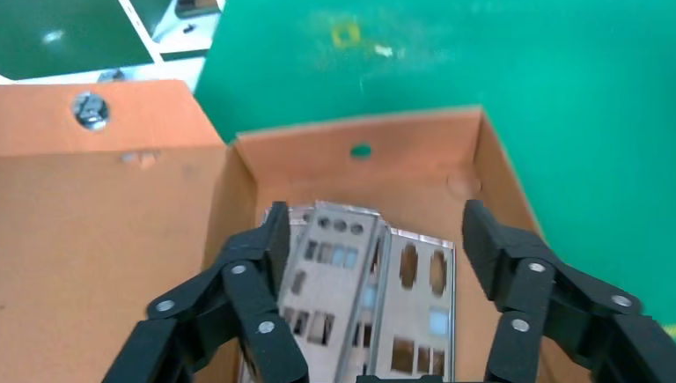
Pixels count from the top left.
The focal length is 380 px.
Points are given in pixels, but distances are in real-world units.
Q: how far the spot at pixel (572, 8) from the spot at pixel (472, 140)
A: As the crow flies, the spot at pixel (572, 8) to the spot at pixel (472, 140) is 26.2 cm.
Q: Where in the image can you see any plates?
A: (363, 290)
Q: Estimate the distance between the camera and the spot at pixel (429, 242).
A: The spot at pixel (429, 242) lies at roughly 24.5 cm from the camera.
